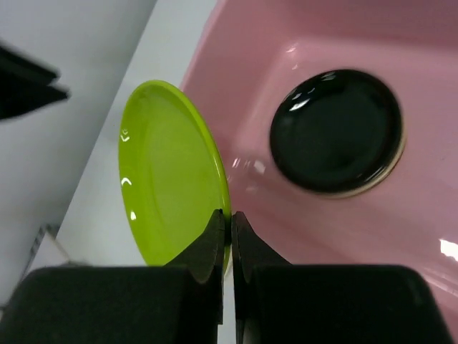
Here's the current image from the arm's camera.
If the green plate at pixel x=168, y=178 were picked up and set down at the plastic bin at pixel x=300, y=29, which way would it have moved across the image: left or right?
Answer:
right
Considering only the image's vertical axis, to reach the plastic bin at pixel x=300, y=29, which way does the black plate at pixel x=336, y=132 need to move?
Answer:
up
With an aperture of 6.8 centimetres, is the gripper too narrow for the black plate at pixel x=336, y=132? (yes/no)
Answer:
yes
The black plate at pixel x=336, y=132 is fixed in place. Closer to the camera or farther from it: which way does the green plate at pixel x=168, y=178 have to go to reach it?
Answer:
farther
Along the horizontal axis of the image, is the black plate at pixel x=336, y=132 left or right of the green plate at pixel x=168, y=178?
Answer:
right
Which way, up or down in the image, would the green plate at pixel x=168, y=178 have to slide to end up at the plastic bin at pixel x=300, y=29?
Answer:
up
